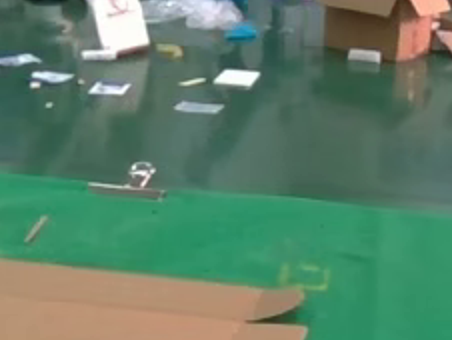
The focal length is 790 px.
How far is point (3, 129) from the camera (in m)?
2.99
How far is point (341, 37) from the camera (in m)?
4.21
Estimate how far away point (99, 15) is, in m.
3.79
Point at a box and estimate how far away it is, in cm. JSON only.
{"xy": [379, 17], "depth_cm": 407.7}
